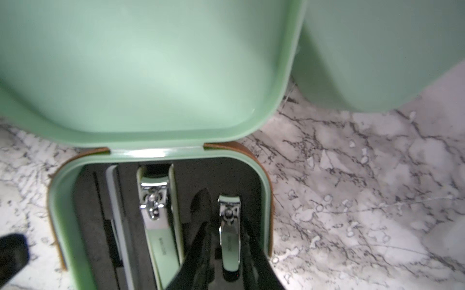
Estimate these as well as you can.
**Question:** what's the real distance the open case located at <63, 200> to the lid located at <151, 63>
Report lengths in centimeters.
**Answer:** Roughly 8.0 cm

**Question:** Which is closer: the plain case located at <377, 50>, the large clipper located at <158, 226>?
**Answer:** The plain case

**Question:** In the real world, how wide is the small clipper located at <229, 241> in centimeters?
**Answer:** Roughly 1.2 cm

**Question:** Of the two, the small clipper located at <229, 241> and the lid located at <151, 63>, which one is farther back?
**Answer:** The small clipper

**Question:** At what distance from the camera does the open case located at <63, 200> appear in centimeters?
**Answer:** Roughly 8.0 cm

